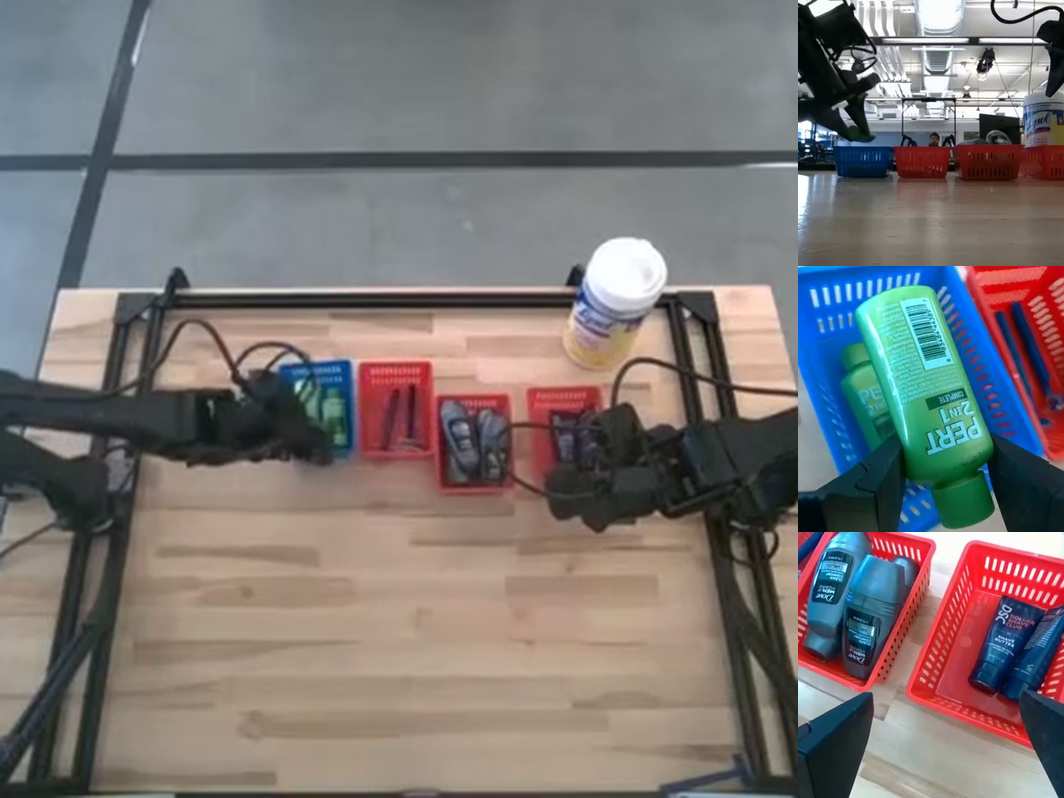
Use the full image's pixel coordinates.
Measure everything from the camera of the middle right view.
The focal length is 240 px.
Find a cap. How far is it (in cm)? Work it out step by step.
Pixel: (964, 502)
Opposite edges: (937, 510), (989, 492)
Size in the image = sqrt((989 - 937)**2 + (510 - 492)**2) = 55 px
Real size ~ 2.0 cm
Distance from the camera = focal length * real size / size in the image = 240 * 2.0 / 55 = 8.7 cm
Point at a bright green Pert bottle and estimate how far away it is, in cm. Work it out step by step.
Pixel: (922, 377)
Opposite edges: (893, 419), (972, 393)
Size in the image = sqrt((972 - 893)**2 + (419 - 393)**2) = 83 px
Real size ~ 3.2 cm
Distance from the camera = focal length * real size / size in the image = 240 * 3.2 / 83 = 9.3 cm
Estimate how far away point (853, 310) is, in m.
0.171
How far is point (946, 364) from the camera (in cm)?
9.2
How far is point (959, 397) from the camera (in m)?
0.089
